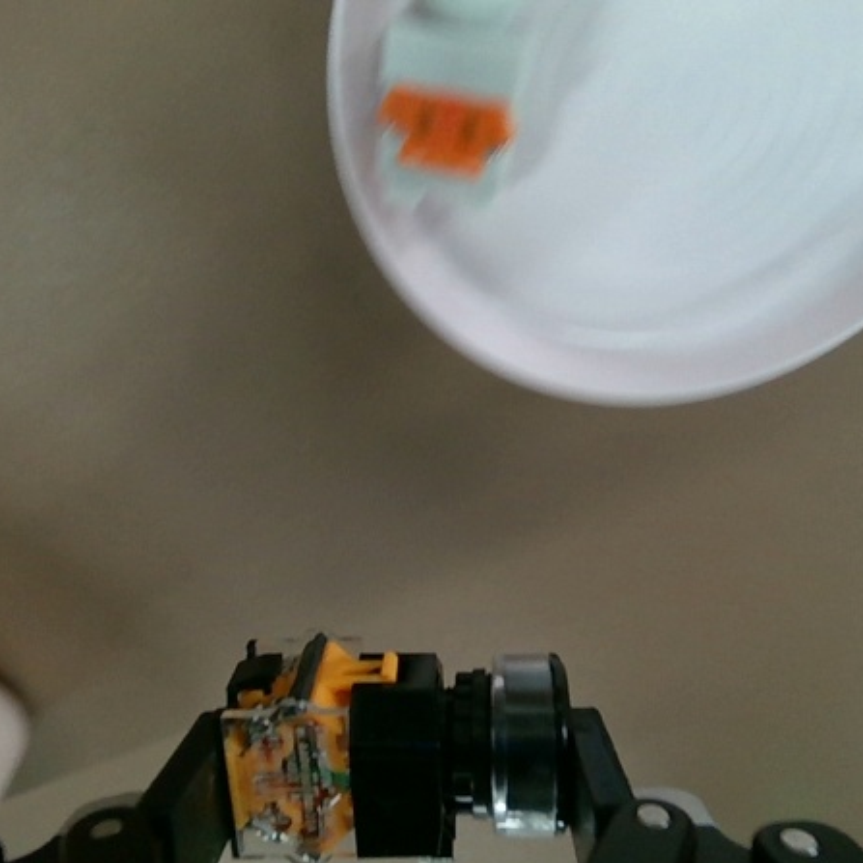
(1) Report the depth value at the white plate near (742,174).
Solution: 8.8 inches
(2) What is the maximum extent of the orange switch?
Solution: 1.4 inches
(3) Width across the orange switch, please.
Solution: 0.8 inches
(4) what is distance of the orange switch to the camera
Solution: 7.8 inches
